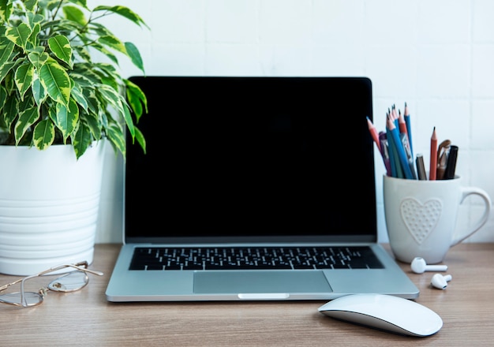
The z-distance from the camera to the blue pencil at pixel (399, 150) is 99.0 cm.
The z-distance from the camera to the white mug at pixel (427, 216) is 98.2 cm.
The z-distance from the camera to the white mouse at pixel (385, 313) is 82.1 cm.
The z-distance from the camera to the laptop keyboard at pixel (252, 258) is 99.9 cm.
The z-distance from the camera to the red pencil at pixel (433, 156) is 98.7 cm.
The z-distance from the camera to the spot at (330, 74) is 109.1 cm.
